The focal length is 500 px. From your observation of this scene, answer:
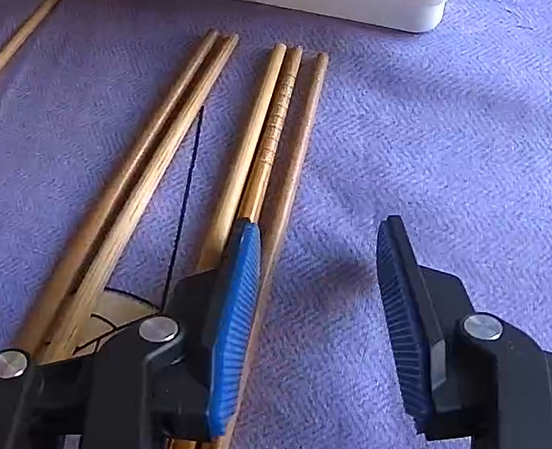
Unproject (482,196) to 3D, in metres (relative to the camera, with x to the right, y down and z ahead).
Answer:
(0.058, -0.006, 0.133)

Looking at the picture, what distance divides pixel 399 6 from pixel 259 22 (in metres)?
0.051

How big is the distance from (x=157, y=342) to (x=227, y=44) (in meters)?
0.110

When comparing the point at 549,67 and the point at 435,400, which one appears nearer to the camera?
the point at 435,400

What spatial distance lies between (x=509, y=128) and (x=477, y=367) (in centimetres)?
9.0

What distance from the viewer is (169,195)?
149 millimetres

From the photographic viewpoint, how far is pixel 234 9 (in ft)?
0.545

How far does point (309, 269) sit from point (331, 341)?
0.068 feet

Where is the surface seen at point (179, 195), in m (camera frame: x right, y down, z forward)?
(-0.029, -0.008, 0.148)

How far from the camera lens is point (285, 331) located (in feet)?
0.433

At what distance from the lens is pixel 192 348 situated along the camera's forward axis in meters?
0.085

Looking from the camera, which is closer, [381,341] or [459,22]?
[381,341]

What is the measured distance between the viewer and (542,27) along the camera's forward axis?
0.147 m

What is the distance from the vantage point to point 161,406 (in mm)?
75

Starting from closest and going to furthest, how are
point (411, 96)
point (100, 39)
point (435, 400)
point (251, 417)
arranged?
point (435, 400)
point (251, 417)
point (411, 96)
point (100, 39)

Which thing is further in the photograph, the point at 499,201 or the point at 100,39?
the point at 100,39

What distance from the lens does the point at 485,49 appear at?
0.145 metres

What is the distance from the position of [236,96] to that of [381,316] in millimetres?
81

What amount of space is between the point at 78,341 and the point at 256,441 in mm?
58

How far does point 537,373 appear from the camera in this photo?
69 millimetres

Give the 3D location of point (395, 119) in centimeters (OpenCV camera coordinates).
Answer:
(3.6, -3.1, 14.5)

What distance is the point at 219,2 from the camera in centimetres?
16.8

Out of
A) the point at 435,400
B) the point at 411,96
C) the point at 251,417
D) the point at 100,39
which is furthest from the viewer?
the point at 100,39
